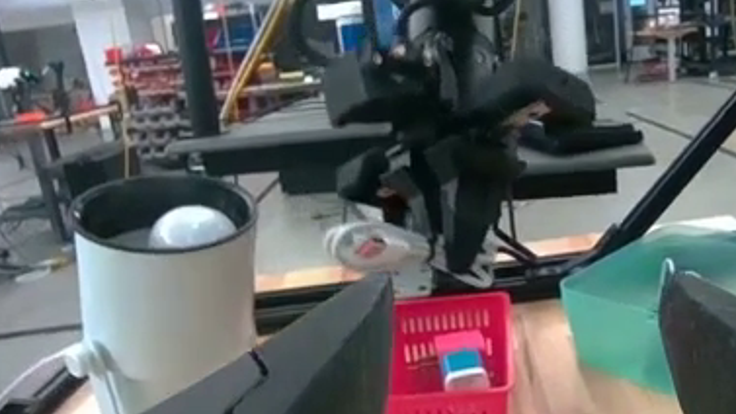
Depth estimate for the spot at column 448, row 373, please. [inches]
18.2 inches from the camera.
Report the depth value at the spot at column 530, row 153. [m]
Maybe 0.969 metres.
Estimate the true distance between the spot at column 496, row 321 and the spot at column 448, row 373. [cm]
roughly 7.3 centimetres
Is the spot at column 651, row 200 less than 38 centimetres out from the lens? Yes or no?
no
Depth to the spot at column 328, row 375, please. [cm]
7.3 centimetres or so.
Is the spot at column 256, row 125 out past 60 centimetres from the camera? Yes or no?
yes
